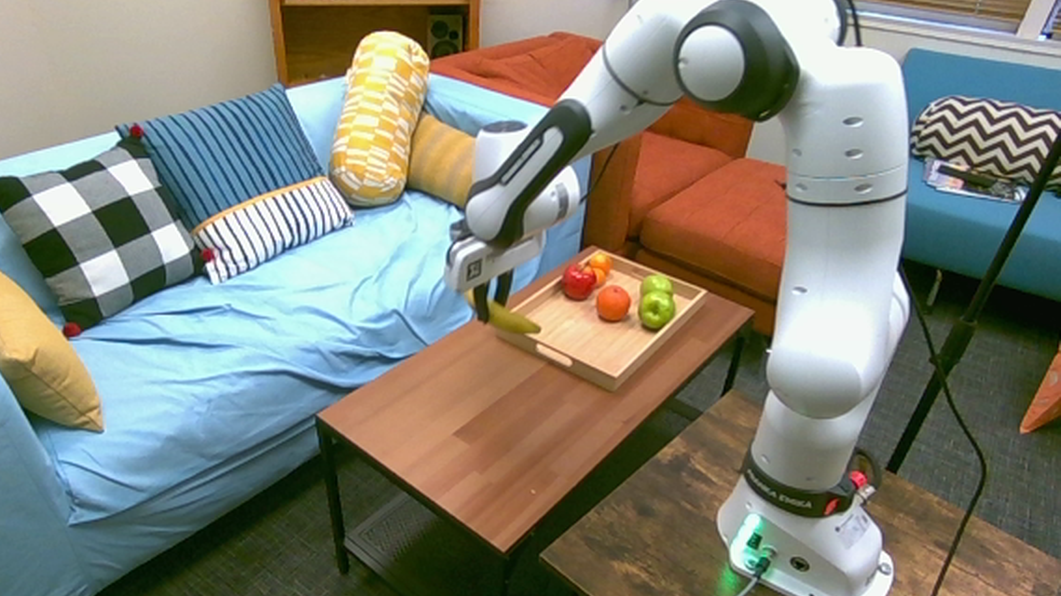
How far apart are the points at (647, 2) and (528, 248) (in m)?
0.506
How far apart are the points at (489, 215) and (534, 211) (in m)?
0.063
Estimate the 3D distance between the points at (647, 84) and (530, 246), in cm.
44.8
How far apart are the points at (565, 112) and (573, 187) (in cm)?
18.8
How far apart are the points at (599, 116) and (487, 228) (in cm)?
21.8
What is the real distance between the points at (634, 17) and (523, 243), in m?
0.472
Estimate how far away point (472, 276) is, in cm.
118.2
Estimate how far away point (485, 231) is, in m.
1.016
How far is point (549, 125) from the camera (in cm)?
90.3
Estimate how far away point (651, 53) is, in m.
0.810
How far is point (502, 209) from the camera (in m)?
0.988
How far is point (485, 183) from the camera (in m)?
1.002
